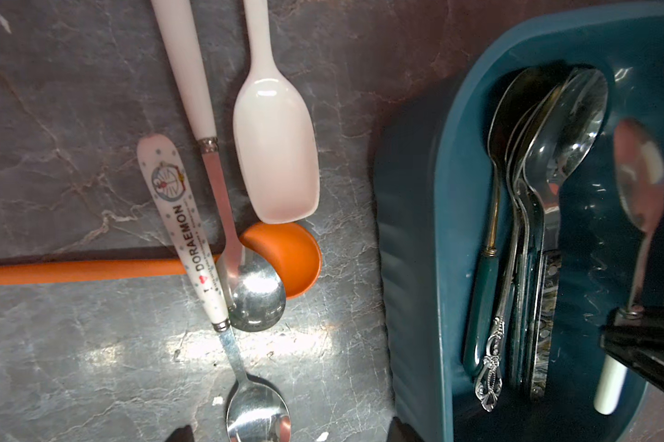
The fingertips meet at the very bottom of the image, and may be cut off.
Across and up/down, how far is the printed handle at (160, 160) from where the TCP is pointing?
A) right 5 centimeters, up 7 centimeters
B) left 5 centimeters, down 7 centimeters
C) right 5 centimeters, down 7 centimeters
D) left 5 centimeters, up 7 centimeters
D
How far does the metal spoon at (255, 294) sit to either side of the jaws? (Unit: cm) Roughly is fine.
left 2 centimeters
Measured only along the gripper's pointing direction, how far away from the fingertips is the metal spoon at (255, 294)?
A) 33 centimeters
B) 71 centimeters
C) 7 centimeters
D) 15 centimeters
C
Report the distance the orange spoon at (285, 244) lies ahead of the fingertips along the gripper's heading.
A) 15 centimeters
B) 4 centimeters
C) 26 centimeters
D) 8 centimeters
D
How far must the end effector travel sideways and vertically to aim directly at the white spoon at (276, 147)?
A) left 1 centimeter, down 7 centimeters
B) left 1 centimeter, up 7 centimeters
B
Determine the lateral and vertical displacement of the end effector required to align it with the orange spoon at (285, 244) in the end effector's frame.
A) left 0 centimeters, down 3 centimeters
B) left 0 centimeters, up 3 centimeters
B
